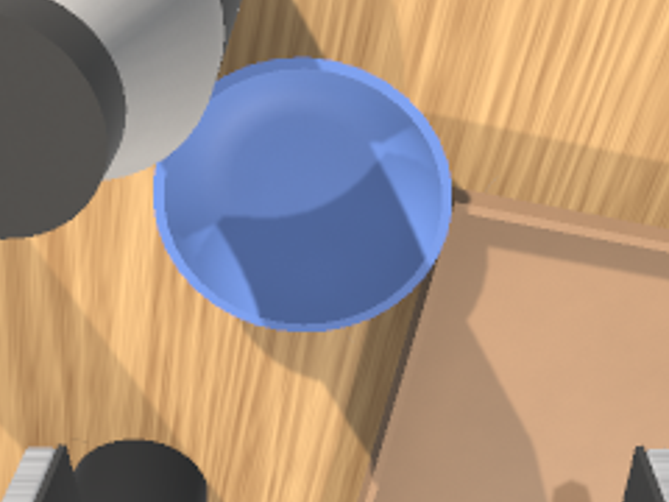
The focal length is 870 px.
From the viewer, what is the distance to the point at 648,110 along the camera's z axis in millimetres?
259

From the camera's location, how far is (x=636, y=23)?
247 mm

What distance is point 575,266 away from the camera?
279 millimetres

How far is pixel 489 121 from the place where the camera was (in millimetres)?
260

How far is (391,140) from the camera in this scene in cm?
25.5

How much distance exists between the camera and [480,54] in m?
0.25

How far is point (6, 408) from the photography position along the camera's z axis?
305mm

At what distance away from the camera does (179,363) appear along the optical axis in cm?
29.8

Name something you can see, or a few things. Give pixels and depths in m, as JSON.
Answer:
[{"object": "tray", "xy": [556, 430], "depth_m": 0.311}, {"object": "bottle", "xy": [29, 73], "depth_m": 0.109}, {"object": "bowl", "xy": [305, 196], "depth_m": 0.266}]
